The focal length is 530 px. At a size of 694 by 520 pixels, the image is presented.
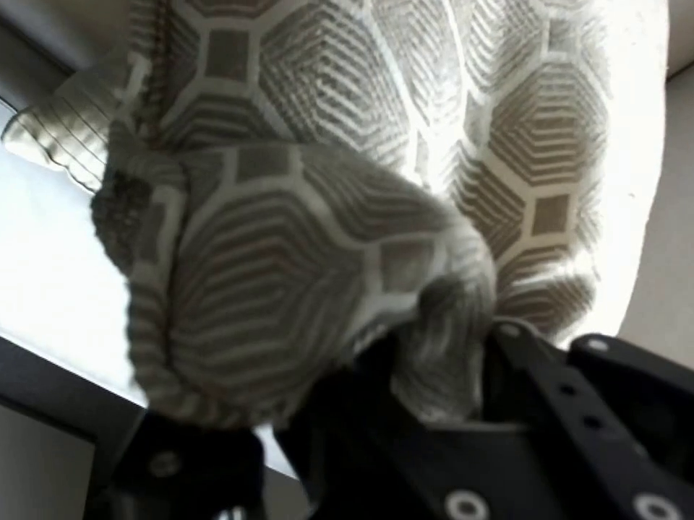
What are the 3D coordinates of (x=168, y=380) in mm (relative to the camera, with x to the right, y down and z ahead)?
(-30, 20, 87)

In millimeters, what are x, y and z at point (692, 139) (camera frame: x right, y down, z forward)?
(361, -126, 574)

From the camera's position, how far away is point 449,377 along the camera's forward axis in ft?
0.356

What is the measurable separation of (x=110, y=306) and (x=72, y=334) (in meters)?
0.060

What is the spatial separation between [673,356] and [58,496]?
1.416 m

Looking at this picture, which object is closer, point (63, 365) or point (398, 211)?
point (398, 211)

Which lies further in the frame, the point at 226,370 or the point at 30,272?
the point at 30,272

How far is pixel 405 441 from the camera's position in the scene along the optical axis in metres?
0.083

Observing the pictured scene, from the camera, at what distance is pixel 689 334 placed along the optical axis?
19.82 inches

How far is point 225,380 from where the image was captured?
0.086 metres

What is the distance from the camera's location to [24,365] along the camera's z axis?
1284mm

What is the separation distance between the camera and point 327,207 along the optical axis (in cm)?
9.5

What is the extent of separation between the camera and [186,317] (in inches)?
3.49

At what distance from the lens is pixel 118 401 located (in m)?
1.460

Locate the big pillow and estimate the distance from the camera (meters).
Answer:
(267, 282), 0.090 meters

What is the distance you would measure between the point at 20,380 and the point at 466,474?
152.4 cm

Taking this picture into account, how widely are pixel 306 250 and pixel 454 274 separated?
2.9 centimetres

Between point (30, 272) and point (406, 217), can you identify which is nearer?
point (406, 217)
